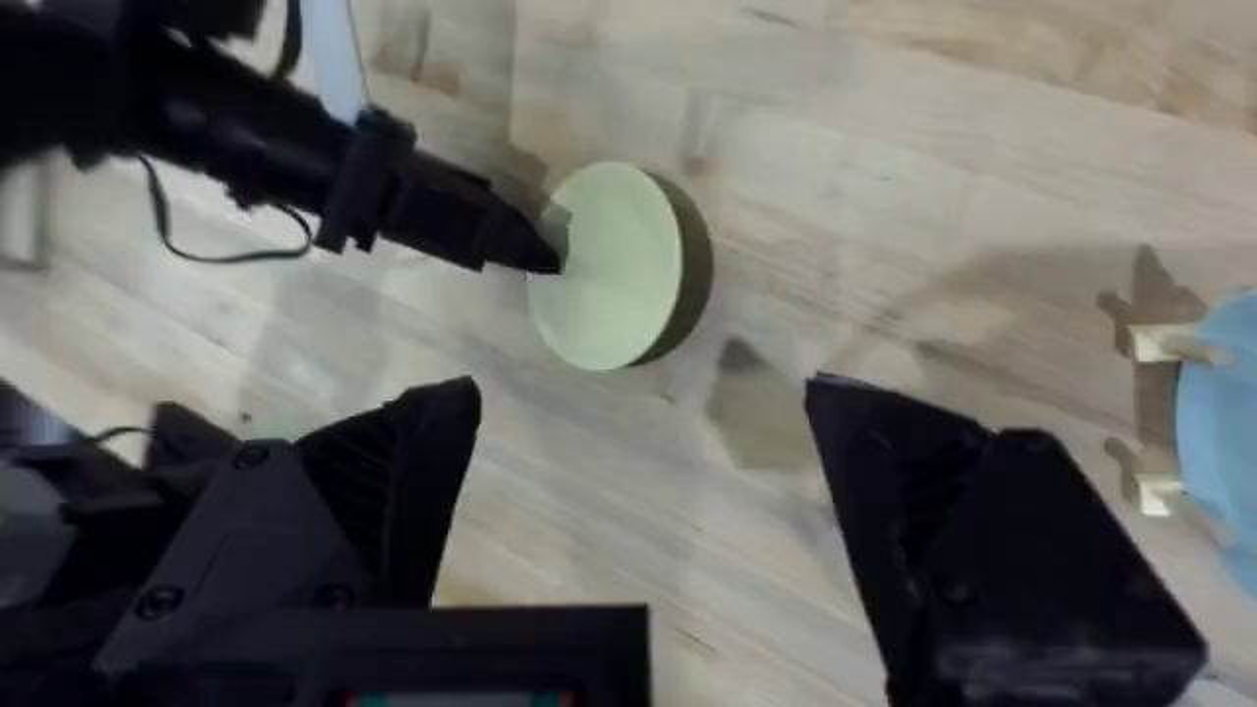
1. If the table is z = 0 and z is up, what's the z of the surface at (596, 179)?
1.7 centimetres
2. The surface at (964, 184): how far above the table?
0.0 centimetres
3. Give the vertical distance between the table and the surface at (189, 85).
16.8 centimetres
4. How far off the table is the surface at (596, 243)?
1.9 centimetres
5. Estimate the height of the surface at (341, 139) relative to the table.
12.2 centimetres
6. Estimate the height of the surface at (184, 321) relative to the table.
0.0 centimetres
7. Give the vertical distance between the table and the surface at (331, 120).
12.1 centimetres
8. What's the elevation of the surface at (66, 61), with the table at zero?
20.9 centimetres
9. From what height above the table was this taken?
38.4 centimetres
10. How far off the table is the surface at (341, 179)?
12.9 centimetres
